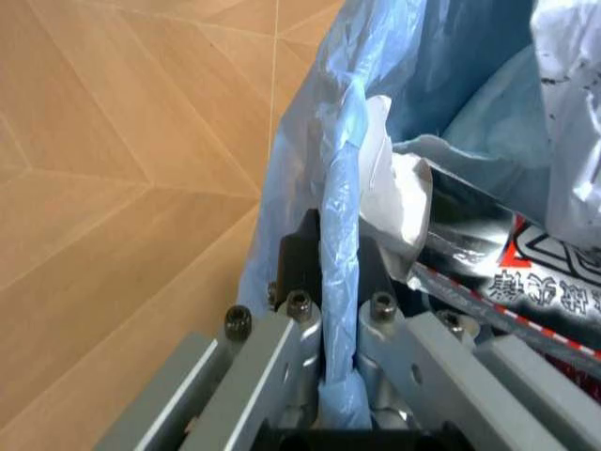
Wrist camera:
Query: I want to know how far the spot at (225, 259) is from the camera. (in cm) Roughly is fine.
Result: 52 cm.
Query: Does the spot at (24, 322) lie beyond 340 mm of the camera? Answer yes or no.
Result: Yes.
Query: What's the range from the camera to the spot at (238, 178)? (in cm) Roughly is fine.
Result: 60 cm.
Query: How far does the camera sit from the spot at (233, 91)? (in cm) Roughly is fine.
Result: 70 cm.
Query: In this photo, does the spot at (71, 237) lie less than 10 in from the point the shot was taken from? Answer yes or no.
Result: No.
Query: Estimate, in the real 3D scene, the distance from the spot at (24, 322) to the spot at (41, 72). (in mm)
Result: 422 mm.
